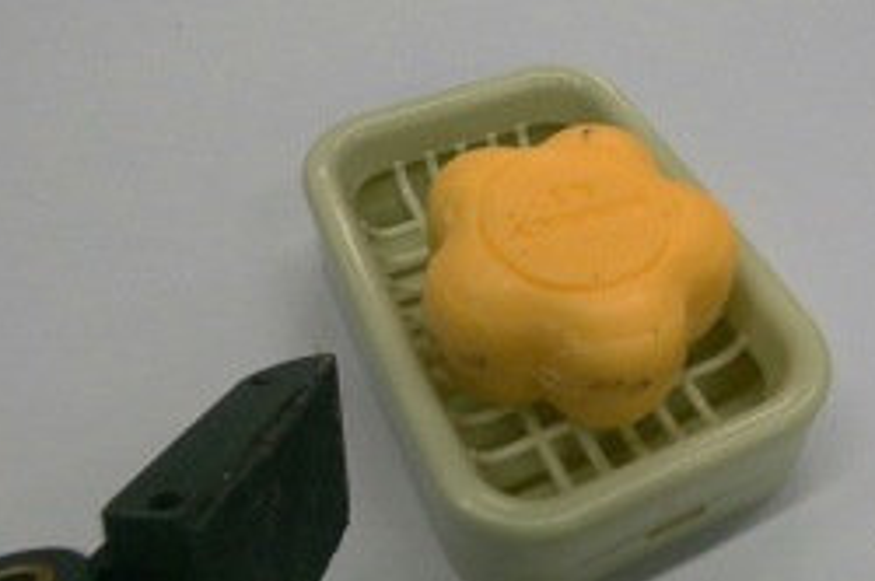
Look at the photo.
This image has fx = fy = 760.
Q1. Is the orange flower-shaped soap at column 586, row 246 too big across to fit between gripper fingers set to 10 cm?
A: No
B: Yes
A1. A: No

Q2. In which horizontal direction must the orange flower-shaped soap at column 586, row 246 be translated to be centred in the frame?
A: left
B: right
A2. A: left

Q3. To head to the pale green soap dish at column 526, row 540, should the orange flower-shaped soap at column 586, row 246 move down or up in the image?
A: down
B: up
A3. A: down

